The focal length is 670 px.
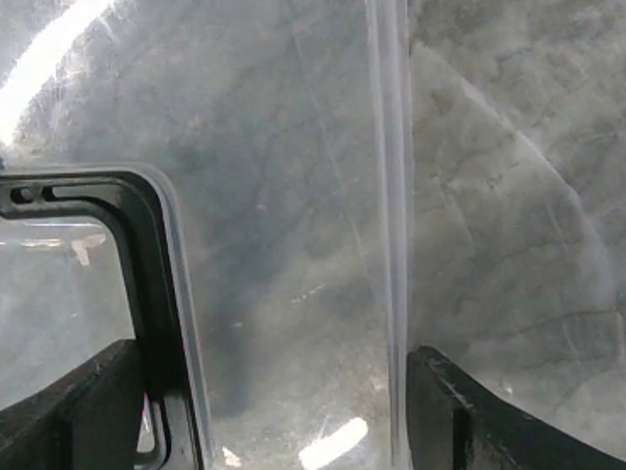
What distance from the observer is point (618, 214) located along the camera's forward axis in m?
0.131

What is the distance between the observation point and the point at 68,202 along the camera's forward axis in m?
0.144

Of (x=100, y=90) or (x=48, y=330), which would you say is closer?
(x=100, y=90)

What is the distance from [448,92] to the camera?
13.2 cm

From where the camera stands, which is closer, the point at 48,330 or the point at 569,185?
the point at 569,185

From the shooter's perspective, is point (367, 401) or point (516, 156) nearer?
point (516, 156)

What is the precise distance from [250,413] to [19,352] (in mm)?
67

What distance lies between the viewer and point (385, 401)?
156mm

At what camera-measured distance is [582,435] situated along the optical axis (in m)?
0.147

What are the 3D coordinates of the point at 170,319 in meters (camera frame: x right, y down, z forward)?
(-0.032, 0.019, 0.148)

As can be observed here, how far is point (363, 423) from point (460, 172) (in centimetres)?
6.5

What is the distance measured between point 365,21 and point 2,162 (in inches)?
3.68

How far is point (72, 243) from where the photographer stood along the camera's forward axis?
16.4cm

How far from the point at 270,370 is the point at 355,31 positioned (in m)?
0.080

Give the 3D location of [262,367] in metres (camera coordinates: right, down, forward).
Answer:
(-0.013, 0.032, 0.162)

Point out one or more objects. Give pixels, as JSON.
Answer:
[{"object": "clear lid", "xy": [275, 129]}]

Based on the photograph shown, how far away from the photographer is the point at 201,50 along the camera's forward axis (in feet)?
0.462

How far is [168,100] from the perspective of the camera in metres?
0.146
